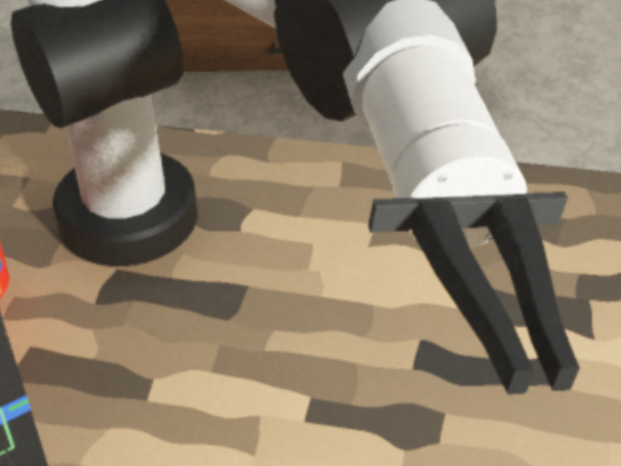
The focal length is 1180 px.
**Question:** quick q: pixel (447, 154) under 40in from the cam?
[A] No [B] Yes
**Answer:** [B]

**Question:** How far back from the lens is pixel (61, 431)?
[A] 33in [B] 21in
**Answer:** [A]

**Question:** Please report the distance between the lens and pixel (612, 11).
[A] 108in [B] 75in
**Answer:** [A]

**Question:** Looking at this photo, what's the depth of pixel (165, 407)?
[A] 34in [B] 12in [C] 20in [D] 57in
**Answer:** [A]

